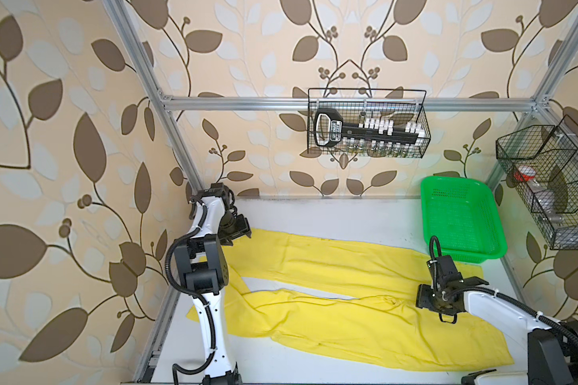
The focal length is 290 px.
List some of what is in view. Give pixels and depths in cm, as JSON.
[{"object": "black tool with white pegs", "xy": [330, 130], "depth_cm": 86.1}]
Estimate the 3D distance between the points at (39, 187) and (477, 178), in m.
1.319
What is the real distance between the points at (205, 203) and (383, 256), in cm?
61.9
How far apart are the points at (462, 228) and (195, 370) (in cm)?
99.3
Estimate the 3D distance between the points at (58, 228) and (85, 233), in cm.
6.6
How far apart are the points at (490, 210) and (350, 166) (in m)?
0.544
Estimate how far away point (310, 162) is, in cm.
113.0
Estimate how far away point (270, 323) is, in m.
0.896
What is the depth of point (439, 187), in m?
1.190
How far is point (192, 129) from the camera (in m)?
1.024
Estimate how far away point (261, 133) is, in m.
1.030
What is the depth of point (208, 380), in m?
0.657
